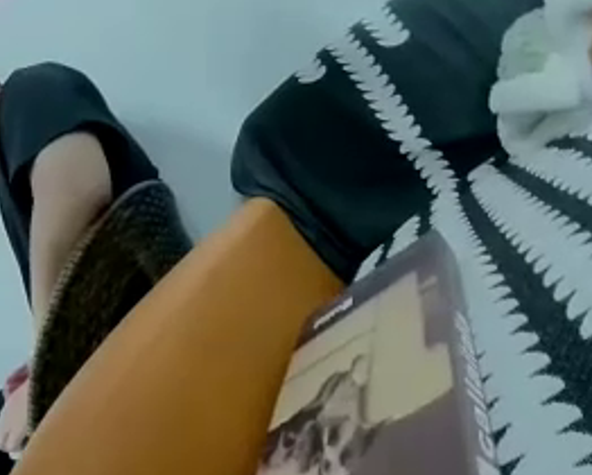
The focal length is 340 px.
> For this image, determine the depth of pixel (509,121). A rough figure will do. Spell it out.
Forty centimetres.
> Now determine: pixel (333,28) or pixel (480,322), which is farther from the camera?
Pixel (333,28).
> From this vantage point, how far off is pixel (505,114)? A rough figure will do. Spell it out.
Thirty-nine centimetres.
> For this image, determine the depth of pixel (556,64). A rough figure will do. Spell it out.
Thirty-one centimetres.
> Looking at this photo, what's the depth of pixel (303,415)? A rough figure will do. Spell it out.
Twenty-one centimetres.
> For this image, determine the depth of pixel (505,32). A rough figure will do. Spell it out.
Forty-one centimetres.
